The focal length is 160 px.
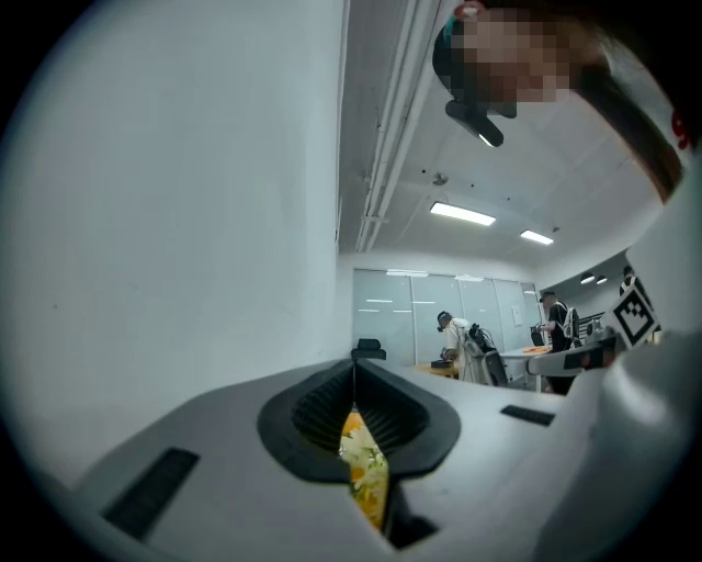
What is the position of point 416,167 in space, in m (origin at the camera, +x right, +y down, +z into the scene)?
(1.019, -1.765, 2.167)

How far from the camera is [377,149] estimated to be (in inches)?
48.32

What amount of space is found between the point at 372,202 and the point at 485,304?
9.935 feet

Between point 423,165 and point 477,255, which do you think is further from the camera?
point 477,255

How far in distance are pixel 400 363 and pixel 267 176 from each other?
2794mm

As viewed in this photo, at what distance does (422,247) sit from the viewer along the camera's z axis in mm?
3094

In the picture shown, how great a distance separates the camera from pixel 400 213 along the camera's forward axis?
3.032 meters

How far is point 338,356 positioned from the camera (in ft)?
7.611

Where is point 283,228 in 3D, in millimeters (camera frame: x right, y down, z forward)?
(-106, -82, 244)

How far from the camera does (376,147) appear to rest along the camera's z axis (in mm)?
1211

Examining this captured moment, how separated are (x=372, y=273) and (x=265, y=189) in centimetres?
272.8

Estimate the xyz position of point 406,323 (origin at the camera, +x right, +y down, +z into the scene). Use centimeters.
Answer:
(92.5, 70.1, 261.1)

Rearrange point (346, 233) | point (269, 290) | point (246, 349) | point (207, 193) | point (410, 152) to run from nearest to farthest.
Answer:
point (207, 193), point (246, 349), point (269, 290), point (410, 152), point (346, 233)

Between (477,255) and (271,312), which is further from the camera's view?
(477,255)

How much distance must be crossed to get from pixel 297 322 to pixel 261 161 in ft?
1.013

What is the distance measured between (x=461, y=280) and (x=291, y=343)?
3.517 m

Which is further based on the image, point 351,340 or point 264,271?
point 351,340

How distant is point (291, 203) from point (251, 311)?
0.637ft

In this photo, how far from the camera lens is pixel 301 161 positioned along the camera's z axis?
281 millimetres

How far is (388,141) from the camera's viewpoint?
1.140m

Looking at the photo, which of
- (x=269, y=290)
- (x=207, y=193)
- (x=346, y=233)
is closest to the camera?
(x=207, y=193)

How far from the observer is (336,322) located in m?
2.505

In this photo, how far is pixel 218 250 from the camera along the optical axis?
10.8cm
